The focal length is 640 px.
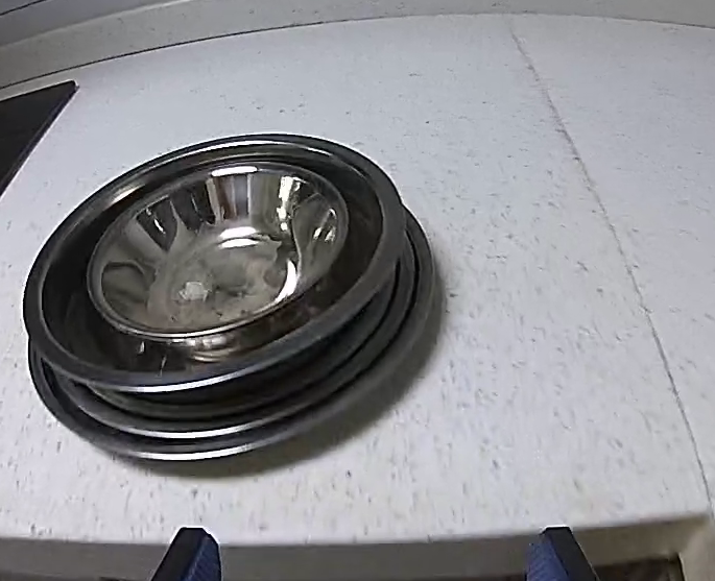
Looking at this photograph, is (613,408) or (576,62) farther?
(576,62)

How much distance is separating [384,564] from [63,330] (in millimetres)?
169

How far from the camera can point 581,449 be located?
0.794ft

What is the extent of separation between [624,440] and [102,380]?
0.209 metres

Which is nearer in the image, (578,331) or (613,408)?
(613,408)

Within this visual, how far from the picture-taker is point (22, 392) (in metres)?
0.296

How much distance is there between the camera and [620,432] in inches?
9.66

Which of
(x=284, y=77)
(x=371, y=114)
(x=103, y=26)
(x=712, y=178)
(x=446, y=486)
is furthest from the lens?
(x=103, y=26)

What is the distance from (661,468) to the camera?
0.230 m

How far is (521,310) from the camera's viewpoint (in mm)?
301

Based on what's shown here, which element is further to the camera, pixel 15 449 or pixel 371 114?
pixel 371 114

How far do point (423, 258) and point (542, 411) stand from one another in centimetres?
9.5

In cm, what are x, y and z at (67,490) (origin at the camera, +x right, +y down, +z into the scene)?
(-12.8, 8.4, 25.0)

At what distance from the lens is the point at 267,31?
2.044 feet

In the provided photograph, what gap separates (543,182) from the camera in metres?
0.379

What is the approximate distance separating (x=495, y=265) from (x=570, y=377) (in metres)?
0.080

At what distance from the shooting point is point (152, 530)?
233mm

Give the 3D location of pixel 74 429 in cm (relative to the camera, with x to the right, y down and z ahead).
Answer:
(-12.2, 5.7, 25.1)

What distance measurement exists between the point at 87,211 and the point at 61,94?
34.0cm

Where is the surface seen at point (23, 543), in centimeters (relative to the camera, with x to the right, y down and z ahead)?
(-14.8, 10.7, 23.8)

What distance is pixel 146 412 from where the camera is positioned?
0.788ft

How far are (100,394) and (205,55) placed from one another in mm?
445

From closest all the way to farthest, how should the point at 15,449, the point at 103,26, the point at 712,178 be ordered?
the point at 15,449, the point at 712,178, the point at 103,26
